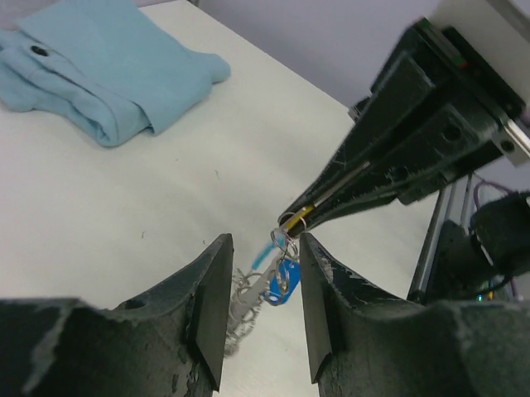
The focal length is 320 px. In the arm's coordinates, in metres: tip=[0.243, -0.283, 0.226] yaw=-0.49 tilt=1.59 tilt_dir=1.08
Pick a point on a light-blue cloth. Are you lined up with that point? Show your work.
Light-blue cloth: at (114, 74)
Spot straight below the gripper: (200, 360)
Offset right in the image ≈ -0.173 m
Offset up in the image ≈ 0.344 m
Image right, in the arm's axes = (cos(yaw), sin(yaw)) = (cos(-0.49), sin(-0.49)) = (0.882, -0.471)
Image up, in the arm's axes = (-sin(yaw), cos(yaw)) = (0.471, 0.882)
Move = offset right × image right + offset up × image up = -0.173 × (0.882, -0.471) + 0.344 × (0.471, 0.882) = (0.009, 0.385) m
Target = tip + move = (0.243, -0.283) + (0.009, 0.385) = (0.252, 0.102) m
Distance to move = √(0.009² + 0.385²) = 0.385 m
Lined up (within 0.02 m)? 0.385 ≥ 0.02, so no
